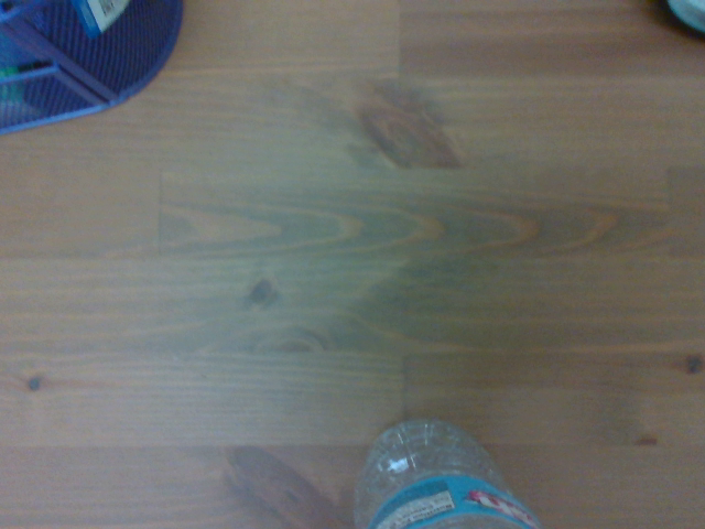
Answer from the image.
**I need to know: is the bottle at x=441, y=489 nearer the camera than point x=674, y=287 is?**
yes

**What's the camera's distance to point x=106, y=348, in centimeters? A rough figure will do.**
32 centimeters

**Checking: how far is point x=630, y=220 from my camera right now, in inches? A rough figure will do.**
13 inches

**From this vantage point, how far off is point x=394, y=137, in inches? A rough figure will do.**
13 inches

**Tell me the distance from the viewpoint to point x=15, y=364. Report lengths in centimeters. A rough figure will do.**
32 centimeters

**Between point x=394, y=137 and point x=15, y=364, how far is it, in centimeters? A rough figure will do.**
21 centimeters

